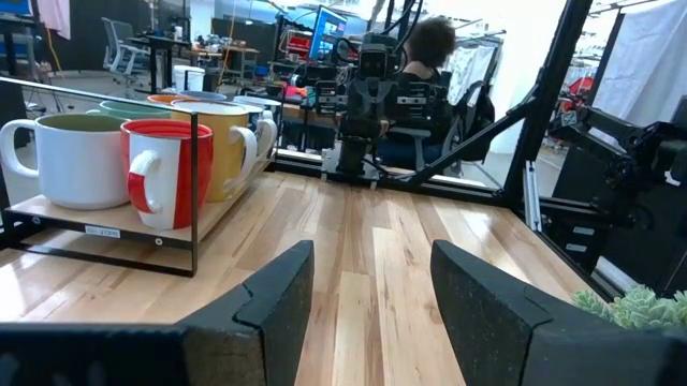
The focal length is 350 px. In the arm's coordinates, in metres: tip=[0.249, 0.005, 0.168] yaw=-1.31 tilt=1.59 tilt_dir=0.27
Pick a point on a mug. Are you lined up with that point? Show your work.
Mug: at (79, 172)
Where the gripper would land if lowered vertically: below the picture
Gap right in the picture ≈ -0.280 m
Gap up in the picture ≈ 0.249 m
Picture right, in the arm's axes = (cos(yaw), sin(yaw)) = (cos(-1.31), sin(-1.31)) = (0.258, -0.966)
Picture up, in the arm's axes = (-sin(yaw), cos(yaw)) = (0.966, 0.258)
Move = gap right × picture right + gap up × picture up = -0.280 × (0.258, -0.966) + 0.249 × (0.966, 0.258) = (0.168, 0.335) m
New position = tip + move = (0.249, 0.005) + (0.168, 0.335) = (0.417, 0.340) m
Length of the move = √(0.168² + 0.335²) = 0.375 m
Lined up (within 0.02 m)? 0.375 ≥ 0.02, so no
